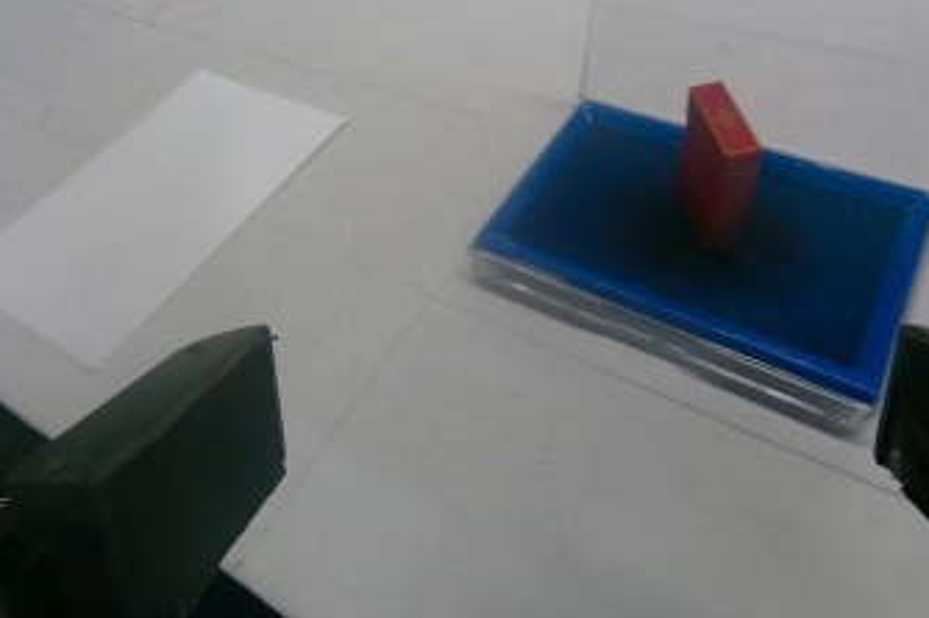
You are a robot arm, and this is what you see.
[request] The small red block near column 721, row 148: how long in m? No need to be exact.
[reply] 0.05 m
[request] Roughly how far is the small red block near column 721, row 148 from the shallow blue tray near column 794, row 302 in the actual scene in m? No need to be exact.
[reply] 0.05 m
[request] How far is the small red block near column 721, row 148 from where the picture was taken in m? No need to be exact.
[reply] 0.17 m
